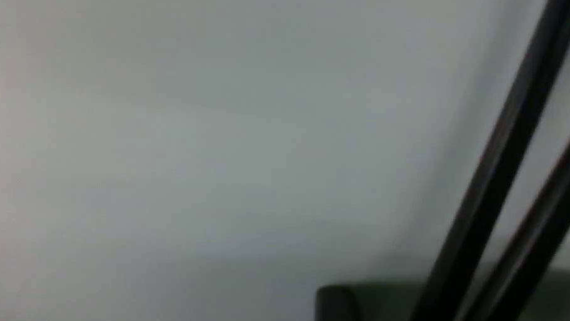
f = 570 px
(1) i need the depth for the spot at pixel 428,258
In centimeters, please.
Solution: about 12.0 cm
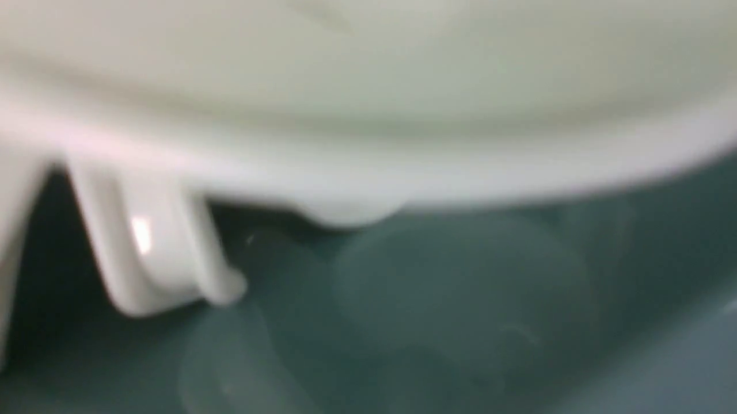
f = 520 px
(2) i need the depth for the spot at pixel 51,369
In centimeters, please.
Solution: about 9.8 cm
